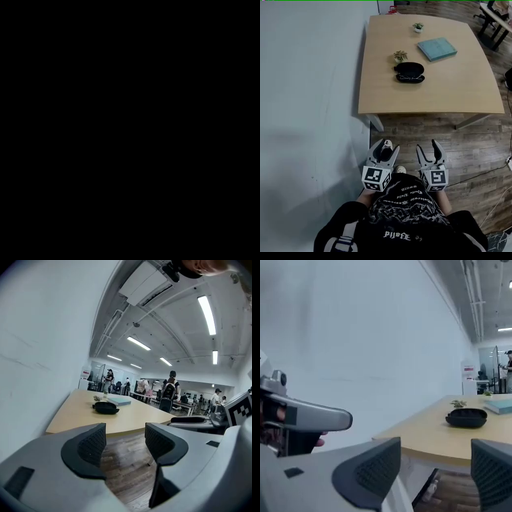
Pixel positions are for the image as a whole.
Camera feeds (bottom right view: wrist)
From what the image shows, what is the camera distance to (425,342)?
0.969 metres

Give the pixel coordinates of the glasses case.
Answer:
(466, 417)

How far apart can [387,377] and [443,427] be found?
36.8 cm

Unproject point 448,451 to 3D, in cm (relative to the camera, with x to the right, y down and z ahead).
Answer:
(15.8, 18.6, 28.4)

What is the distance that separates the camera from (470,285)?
1.540 m

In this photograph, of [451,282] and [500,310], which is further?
[500,310]

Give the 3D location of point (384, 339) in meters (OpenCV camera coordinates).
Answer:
(-0.015, -0.241, 0.636)

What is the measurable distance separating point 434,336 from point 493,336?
479.8 cm

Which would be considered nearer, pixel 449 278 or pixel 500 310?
pixel 449 278

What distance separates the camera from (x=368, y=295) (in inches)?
21.45

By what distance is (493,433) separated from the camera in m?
0.286

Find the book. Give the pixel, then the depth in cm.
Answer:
(509, 406), 37.8 cm

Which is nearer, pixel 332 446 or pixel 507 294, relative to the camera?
pixel 332 446

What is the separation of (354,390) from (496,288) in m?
4.433

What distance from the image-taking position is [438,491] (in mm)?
784

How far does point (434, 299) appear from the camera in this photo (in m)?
1.181

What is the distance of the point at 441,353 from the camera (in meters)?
1.265

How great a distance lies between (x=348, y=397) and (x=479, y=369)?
17.760 feet

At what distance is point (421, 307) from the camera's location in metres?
0.931
